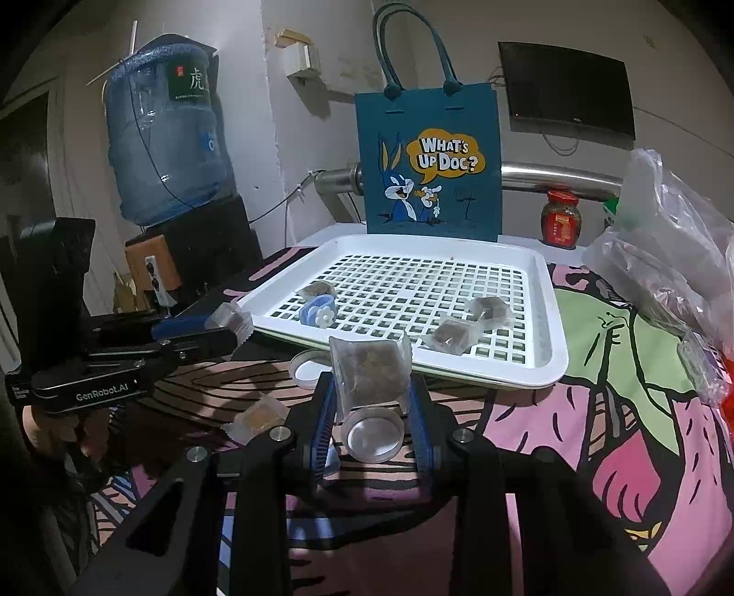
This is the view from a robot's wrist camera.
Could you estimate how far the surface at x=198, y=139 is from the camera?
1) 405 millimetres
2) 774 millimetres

1)

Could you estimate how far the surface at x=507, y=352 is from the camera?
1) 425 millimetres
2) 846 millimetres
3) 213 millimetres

3)

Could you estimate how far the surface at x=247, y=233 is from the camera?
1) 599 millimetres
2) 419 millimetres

1)

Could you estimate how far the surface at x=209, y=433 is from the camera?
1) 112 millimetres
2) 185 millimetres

2)

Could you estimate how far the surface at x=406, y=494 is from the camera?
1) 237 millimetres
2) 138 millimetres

2)

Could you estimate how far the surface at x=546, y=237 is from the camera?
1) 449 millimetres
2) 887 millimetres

1)

